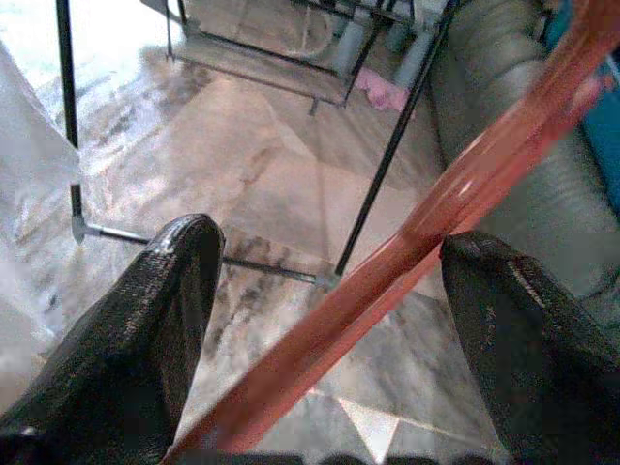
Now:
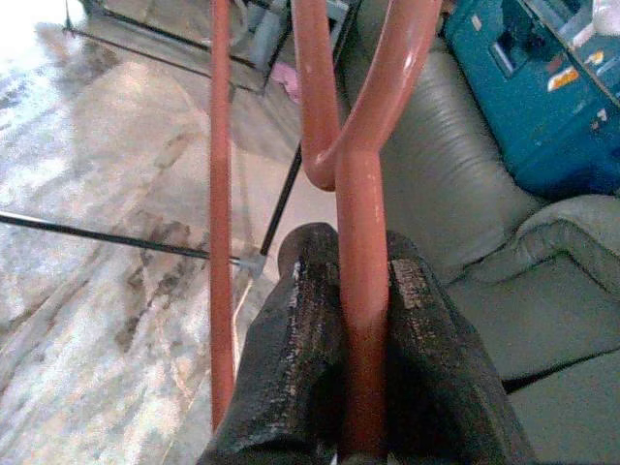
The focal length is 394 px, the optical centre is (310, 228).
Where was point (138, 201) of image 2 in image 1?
[224, 216]
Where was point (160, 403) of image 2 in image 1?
hidden
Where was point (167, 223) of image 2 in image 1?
[250, 238]
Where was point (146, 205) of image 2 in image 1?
[232, 221]
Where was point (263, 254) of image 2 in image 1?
[339, 271]
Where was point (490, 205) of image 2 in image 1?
[583, 246]
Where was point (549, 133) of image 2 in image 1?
out of view
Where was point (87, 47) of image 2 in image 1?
[185, 69]
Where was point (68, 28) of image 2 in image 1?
[170, 55]
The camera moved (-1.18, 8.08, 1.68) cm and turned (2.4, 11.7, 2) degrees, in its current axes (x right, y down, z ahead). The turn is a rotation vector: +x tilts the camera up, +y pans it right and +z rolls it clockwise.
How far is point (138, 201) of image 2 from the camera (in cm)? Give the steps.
Same point in image 1: (224, 216)
Lens distortion: small
With the camera's turn undone = (224, 216) rotated by (-2.4, -11.7, -2) degrees = (134, 237)
Shift in y = 237 - 201 = 36 px
Pixels from centre = 237 - 228 = 9 px
Depth = (focal length · move down - pixels from centre · move ahead) / shift = (394 · 8.08 - 9 · 1.68) / 36 = (3183.52 - 15.12) / 36 = 3168.4 / 36 = 88.0 cm
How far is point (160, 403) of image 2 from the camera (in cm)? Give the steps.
Same point in image 1: hidden, so can't triangulate
Estimated depth ≈ 66.0 cm
